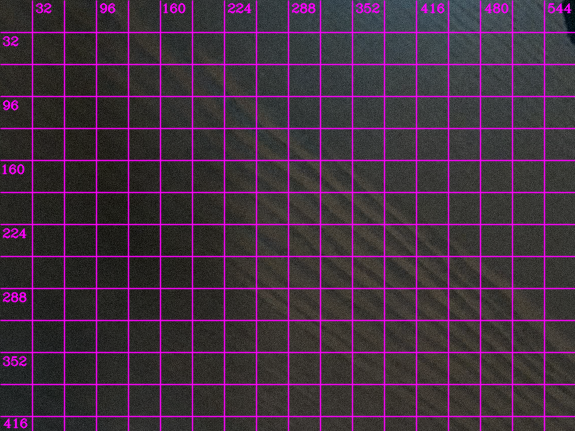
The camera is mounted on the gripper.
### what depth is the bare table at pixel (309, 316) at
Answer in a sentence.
That's 334 millimeters.

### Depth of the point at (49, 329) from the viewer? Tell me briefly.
Somewhere near 334 millimeters.

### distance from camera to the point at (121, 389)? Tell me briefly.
About 341 millimeters from the camera.

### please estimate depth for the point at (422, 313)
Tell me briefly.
334 millimeters from the camera.

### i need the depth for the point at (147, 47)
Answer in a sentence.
The depth is 306 millimeters.

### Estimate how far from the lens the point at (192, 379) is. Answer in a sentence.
Its depth is about 340 millimeters.

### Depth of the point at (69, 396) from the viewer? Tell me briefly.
Depth: 341 millimeters.

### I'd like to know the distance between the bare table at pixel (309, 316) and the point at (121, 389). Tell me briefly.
Close to 108 millimeters.

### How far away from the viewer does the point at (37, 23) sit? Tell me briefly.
303 millimeters from the camera.

